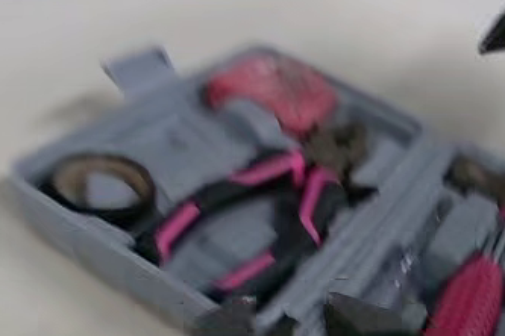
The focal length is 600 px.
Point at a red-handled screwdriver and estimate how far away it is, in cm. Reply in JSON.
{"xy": [463, 324], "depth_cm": 21.7}
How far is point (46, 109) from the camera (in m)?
0.30
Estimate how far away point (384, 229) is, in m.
0.25
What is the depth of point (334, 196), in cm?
25.8
